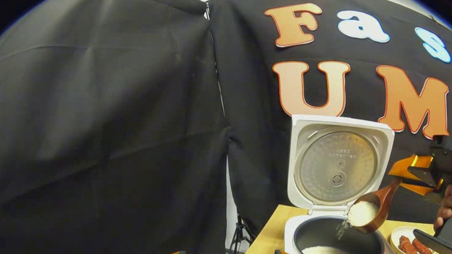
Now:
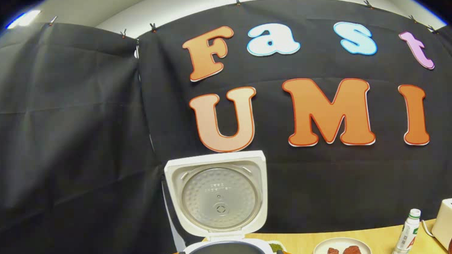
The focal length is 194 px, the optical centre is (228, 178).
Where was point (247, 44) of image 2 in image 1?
[338, 24]
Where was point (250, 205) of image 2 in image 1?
[365, 179]
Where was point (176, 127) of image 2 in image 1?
[251, 91]
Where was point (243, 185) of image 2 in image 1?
[367, 156]
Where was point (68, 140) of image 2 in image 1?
[137, 83]
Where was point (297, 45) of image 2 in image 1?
[386, 36]
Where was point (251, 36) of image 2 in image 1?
[340, 18]
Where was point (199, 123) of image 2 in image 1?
[282, 89]
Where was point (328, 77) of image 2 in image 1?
[416, 72]
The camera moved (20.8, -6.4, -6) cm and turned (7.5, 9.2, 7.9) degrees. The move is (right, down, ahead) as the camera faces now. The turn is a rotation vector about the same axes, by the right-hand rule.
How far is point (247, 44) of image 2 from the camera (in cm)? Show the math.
Same point in image 1: (338, 24)
Lens distortion: too large to triangulate
Depth by eye ~ 70.0 cm
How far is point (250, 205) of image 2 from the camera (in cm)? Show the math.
Same point in image 1: (365, 179)
Lens distortion: too large to triangulate
Depth by eye ~ 48.1 cm
